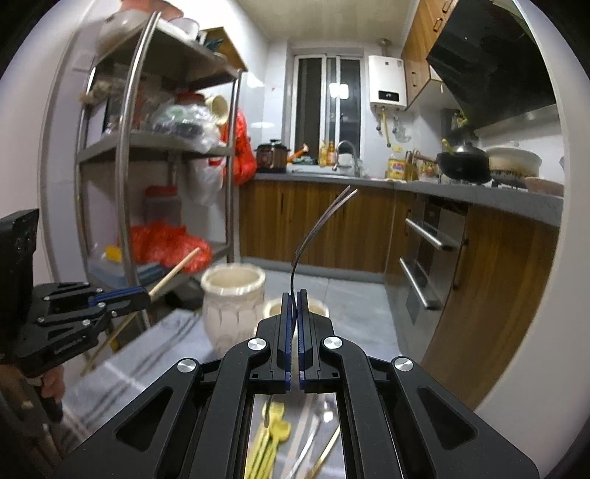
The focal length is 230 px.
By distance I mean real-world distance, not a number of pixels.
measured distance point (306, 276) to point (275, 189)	0.73 m
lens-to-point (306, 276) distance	1.82 m
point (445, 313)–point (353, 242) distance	1.14 m
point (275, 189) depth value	1.71 m
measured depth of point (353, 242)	1.68 m
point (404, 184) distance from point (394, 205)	0.39 m
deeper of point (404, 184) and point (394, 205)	Point (394, 205)
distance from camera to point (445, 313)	0.56 m
